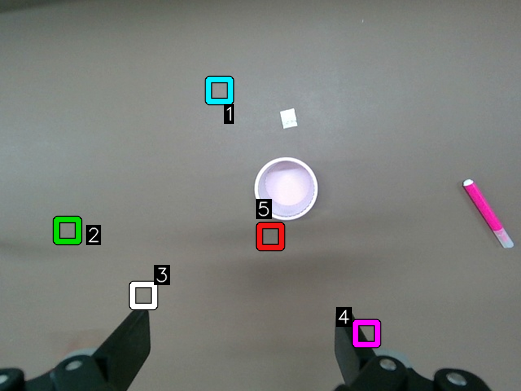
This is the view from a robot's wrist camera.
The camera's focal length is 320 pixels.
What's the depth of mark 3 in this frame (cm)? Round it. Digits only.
59

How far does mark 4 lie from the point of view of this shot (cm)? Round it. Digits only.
56

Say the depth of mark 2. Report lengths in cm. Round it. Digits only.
59

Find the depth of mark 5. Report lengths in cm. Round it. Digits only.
55

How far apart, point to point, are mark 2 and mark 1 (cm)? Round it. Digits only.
39

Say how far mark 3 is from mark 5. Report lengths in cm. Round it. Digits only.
27

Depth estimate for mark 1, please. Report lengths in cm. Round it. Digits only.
53

